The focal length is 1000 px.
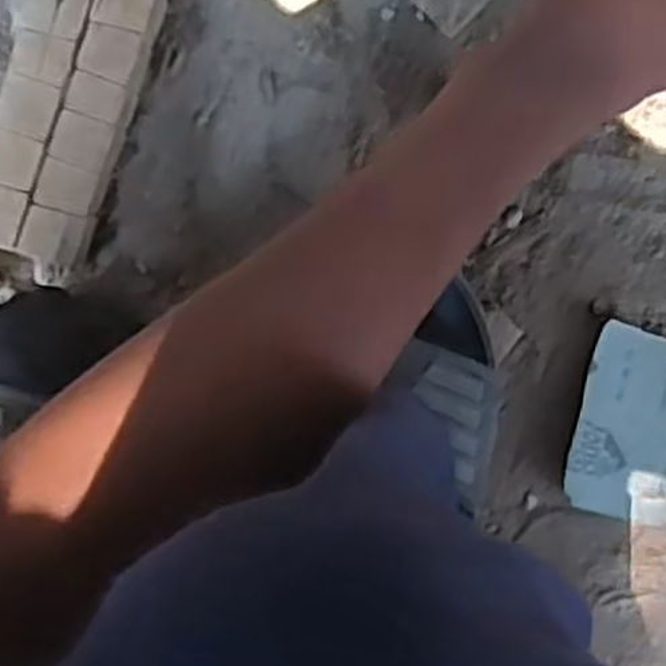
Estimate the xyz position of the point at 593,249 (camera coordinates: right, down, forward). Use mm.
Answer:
(161, -52, 602)

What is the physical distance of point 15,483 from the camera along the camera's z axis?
256 millimetres

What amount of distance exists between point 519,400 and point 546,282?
0.074 meters

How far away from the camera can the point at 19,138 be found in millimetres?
561

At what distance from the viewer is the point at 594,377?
0.589 meters

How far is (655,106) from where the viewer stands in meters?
0.608

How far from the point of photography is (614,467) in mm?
595

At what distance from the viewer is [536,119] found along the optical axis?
0.979 ft

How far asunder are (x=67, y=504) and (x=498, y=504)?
382 mm

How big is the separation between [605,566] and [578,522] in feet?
0.102

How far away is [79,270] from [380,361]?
0.339 meters

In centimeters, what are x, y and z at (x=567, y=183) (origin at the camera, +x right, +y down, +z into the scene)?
(14.5, -9.2, 60.2)

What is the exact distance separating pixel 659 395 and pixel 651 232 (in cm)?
10.2

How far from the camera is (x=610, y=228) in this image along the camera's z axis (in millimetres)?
602

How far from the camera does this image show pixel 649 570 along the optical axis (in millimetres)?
596

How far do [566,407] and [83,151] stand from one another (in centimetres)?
31.5

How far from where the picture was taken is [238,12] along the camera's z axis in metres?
0.596

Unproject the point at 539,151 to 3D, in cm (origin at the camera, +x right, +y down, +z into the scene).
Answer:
(6.4, -5.6, 30.1)
